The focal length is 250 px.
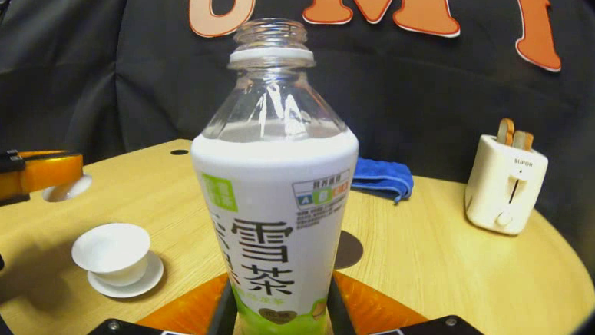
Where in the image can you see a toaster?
(505, 184)

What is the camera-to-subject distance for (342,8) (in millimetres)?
397

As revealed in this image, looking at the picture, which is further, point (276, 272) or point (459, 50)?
point (459, 50)

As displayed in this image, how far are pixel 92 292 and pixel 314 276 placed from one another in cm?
26.5

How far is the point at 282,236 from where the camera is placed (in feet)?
0.24

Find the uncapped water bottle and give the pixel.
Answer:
(276, 207)

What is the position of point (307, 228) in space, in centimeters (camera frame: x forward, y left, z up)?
(7.6, -0.3, -2.2)

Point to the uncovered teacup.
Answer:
(112, 252)

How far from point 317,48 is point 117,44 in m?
0.70

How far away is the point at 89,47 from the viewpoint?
550mm

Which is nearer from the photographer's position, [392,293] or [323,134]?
[323,134]

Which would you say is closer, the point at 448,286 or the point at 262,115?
the point at 262,115

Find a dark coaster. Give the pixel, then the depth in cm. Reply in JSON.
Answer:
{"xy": [352, 250], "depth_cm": 30.2}

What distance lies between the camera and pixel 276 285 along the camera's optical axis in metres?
0.09

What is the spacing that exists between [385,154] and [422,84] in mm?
188

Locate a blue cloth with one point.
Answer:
[384,177]

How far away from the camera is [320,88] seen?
501 mm

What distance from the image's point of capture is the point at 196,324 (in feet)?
0.25

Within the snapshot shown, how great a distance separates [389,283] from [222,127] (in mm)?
267

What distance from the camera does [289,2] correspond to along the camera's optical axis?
43.5 cm

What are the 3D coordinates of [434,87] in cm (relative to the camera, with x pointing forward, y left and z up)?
(41.8, -27.9, 18.0)

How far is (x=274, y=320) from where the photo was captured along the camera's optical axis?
0.10 meters

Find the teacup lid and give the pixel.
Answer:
(65, 189)
